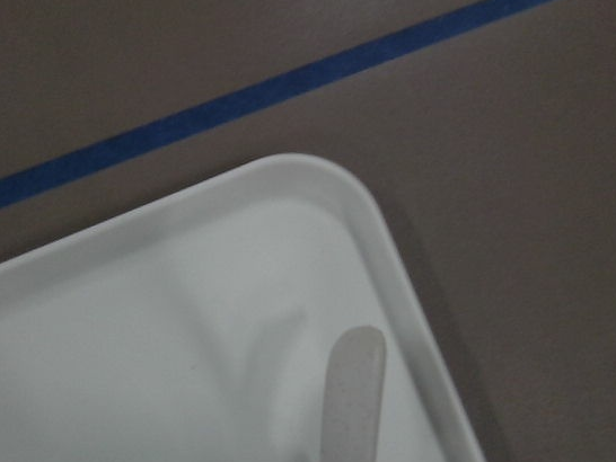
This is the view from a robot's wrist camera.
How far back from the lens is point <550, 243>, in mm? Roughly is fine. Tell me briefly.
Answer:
Point <550, 243> has a depth from the camera of 197 millimeters.
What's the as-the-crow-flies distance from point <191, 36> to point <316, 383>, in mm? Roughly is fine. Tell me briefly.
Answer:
Point <191, 36> and point <316, 383> are 133 millimeters apart.
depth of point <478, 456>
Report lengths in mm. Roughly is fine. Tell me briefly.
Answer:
The z-distance from the camera to point <478, 456> is 176 millimeters.
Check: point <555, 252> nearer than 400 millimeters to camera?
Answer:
Yes
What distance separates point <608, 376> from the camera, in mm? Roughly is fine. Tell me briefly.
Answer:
In camera coordinates, point <608, 376> has a depth of 192 millimeters.
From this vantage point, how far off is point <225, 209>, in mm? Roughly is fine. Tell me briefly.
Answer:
Seen from the camera, point <225, 209> lies at a depth of 183 millimeters.
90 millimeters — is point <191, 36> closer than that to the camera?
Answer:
No
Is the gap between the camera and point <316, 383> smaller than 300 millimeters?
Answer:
Yes
